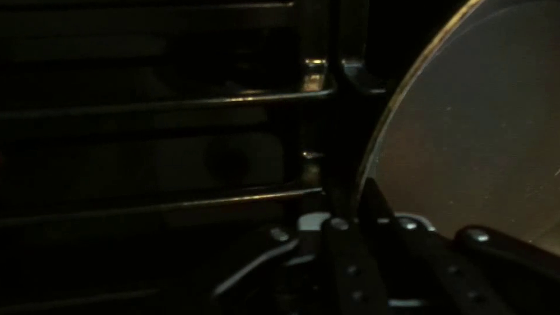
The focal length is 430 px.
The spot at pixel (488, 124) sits 0.187 m from the camera.
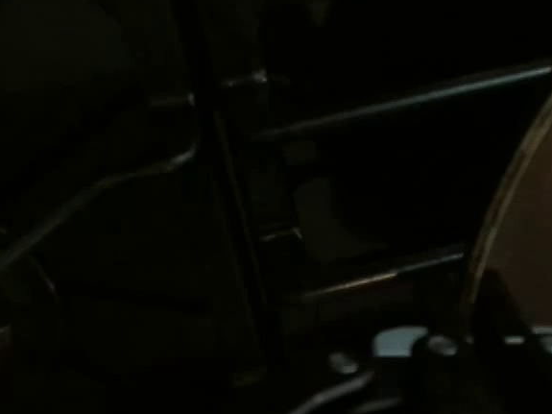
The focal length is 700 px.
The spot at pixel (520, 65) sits 0.212 m from the camera.
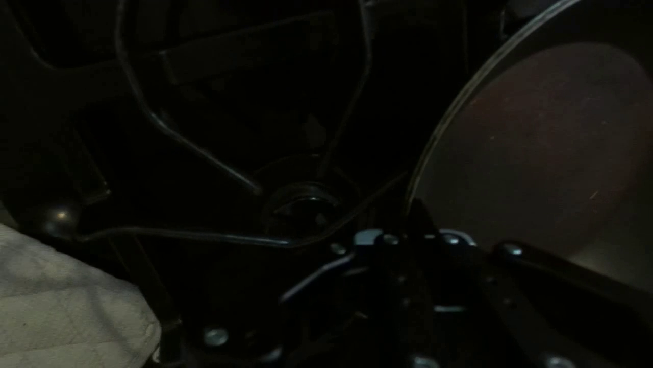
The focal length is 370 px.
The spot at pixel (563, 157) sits 0.177 m from the camera.
